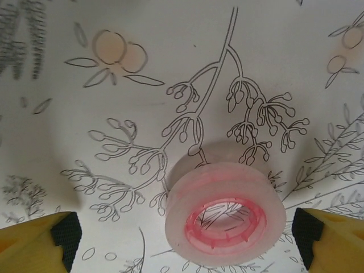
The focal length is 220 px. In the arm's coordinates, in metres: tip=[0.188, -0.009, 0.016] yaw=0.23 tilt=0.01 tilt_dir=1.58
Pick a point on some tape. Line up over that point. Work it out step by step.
Tape: pixel (228, 182)
Going straight down, the gripper lands at: (186, 220)
Error right in the image ~ 0.016 m
Error up in the image ~ 0.021 m
Image right, in the arm's axes = (cos(yaw), sin(yaw)) = (cos(0.23), sin(0.23)) = (0.974, 0.228)
Image up, in the arm's axes = (-sin(yaw), cos(yaw)) = (-0.228, 0.974)
Move = error right * image right + error up * image up = 0.016 * (0.974, 0.228) + 0.021 * (-0.228, 0.974) = (0.011, 0.024) m
Goal = tip + move = (0.188, -0.009) + (0.011, 0.024) = (0.199, 0.015) m
Distance to move = sqrt(0.011**2 + 0.024**2) = 0.026 m
Lined up before moving (within 0.02 m)? 0.026 >= 0.02, so no
